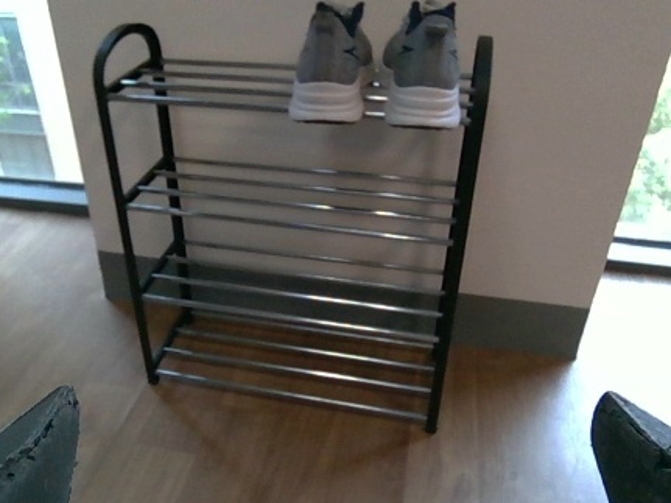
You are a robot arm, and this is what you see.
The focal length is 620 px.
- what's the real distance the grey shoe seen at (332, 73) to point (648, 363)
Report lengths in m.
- The distance of the grey shoe seen at (332, 73) from point (648, 363) is about 0.773 m.
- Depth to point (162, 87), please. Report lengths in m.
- Point (162, 87) appears at a camera distance of 0.869 m.
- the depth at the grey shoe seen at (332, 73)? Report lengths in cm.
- From the viewpoint of this photo, the grey shoe seen at (332, 73) is 71.3 cm away.
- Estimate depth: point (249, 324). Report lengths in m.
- From the lens, point (249, 324) is about 1.154 m away.
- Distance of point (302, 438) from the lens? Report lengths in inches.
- Point (302, 438) has a depth from the camera of 36.9 in.
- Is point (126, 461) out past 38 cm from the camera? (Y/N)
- Y
